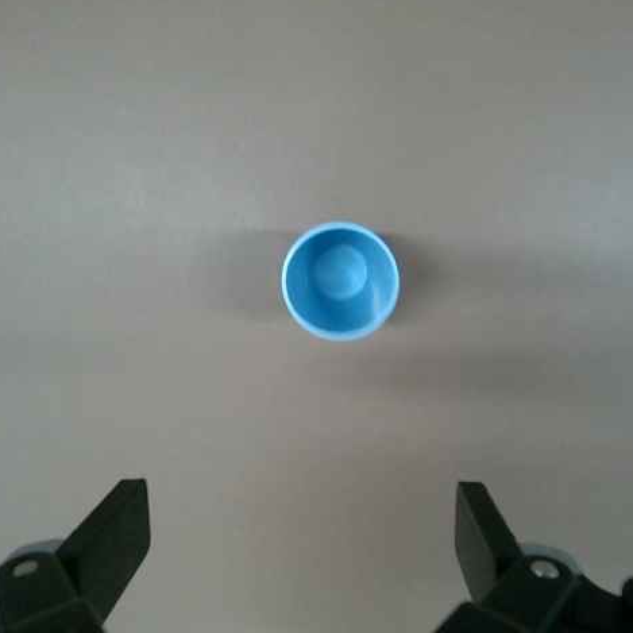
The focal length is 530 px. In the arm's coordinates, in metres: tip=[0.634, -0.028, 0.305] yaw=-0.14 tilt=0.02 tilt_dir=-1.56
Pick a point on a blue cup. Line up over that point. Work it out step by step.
Blue cup: at (339, 278)
Spot straight below the gripper: (322, 349)
Error right in the picture ~ 0.016 m
Error up in the picture ~ 0.061 m
Picture right, in the arm's axes = (cos(yaw), sin(yaw)) = (cos(-0.14), sin(-0.14)) = (0.990, -0.140)
Picture up, in the arm's axes = (-sin(yaw), cos(yaw)) = (0.140, 0.990)
Move = error right * picture right + error up * picture up = 0.016 * (0.990, -0.140) + 0.061 * (0.140, 0.990) = (0.024, 0.058) m
Target = tip + move = (0.634, -0.028) + (0.024, 0.058) = (0.658, 0.030) m
Length of the move = sqrt(0.024**2 + 0.058**2) = 0.063 m
Lined up before the move (within 0.02 m)? 0.063 >= 0.02, so no
